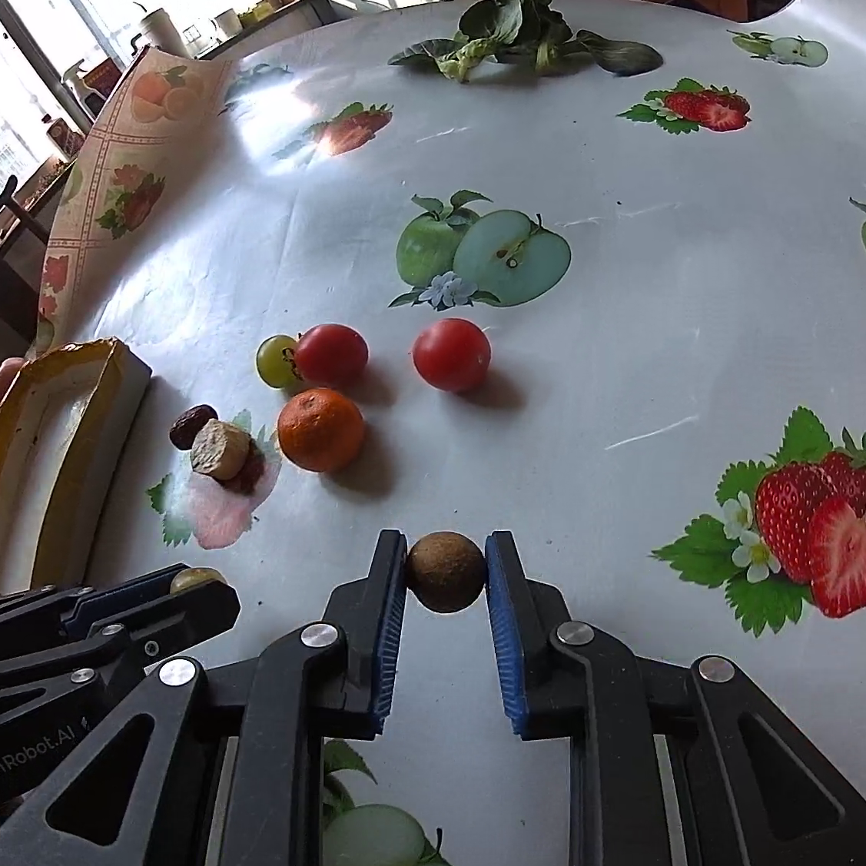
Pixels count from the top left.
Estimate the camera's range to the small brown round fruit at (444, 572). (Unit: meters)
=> The small brown round fruit at (444, 572) sits about 0.115 m away.
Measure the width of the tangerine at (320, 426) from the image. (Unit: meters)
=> It measures about 0.036 m.
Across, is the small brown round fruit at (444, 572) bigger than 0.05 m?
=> no
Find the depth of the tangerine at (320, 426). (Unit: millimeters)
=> Approximately 180 mm.
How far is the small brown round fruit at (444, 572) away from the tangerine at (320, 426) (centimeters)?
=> Estimated: 8.9 cm.
